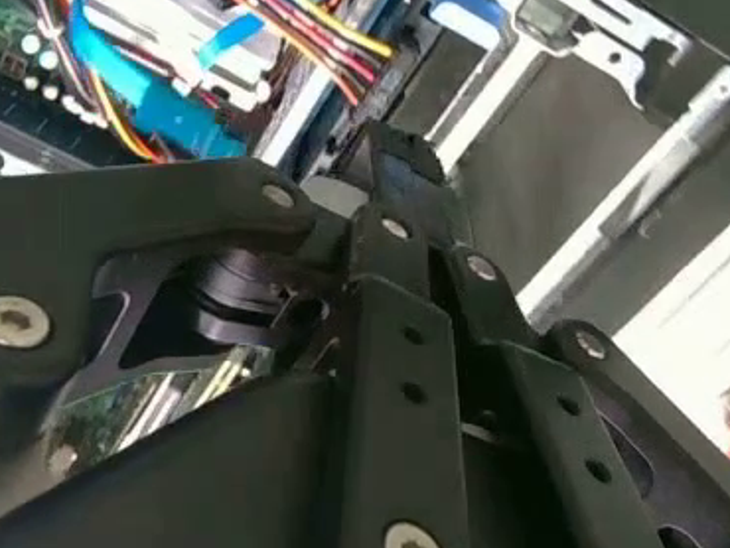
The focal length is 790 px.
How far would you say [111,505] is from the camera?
0.218 ft

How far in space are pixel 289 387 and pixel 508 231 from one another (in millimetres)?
224

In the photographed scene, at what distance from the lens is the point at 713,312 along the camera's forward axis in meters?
0.433

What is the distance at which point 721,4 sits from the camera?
0.528ft

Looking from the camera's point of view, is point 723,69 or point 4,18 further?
point 4,18

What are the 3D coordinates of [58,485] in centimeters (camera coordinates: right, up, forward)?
(-2.6, -1.8, 6.7)

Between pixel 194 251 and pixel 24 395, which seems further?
pixel 194 251

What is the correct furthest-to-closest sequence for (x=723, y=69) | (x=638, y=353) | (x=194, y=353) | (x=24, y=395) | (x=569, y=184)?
(x=638, y=353)
(x=569, y=184)
(x=723, y=69)
(x=194, y=353)
(x=24, y=395)

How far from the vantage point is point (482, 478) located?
9.2 centimetres

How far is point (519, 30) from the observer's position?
0.602 feet

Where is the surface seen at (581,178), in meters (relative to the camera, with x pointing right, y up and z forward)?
(0.071, 0.032, 0.259)

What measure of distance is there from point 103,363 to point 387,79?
115mm

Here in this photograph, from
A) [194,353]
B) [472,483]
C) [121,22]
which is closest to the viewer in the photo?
[472,483]

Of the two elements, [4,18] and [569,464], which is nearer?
[569,464]

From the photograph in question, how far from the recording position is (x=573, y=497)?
0.085 meters

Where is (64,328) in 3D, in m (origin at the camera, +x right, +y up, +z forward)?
(-0.029, -0.005, 0.076)

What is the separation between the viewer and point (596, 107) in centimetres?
26.7

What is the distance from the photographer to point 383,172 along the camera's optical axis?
154 millimetres

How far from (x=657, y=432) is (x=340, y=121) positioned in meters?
0.121

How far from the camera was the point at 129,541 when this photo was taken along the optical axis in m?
0.065

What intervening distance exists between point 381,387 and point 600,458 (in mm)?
29

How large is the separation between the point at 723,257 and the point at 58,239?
0.394 metres
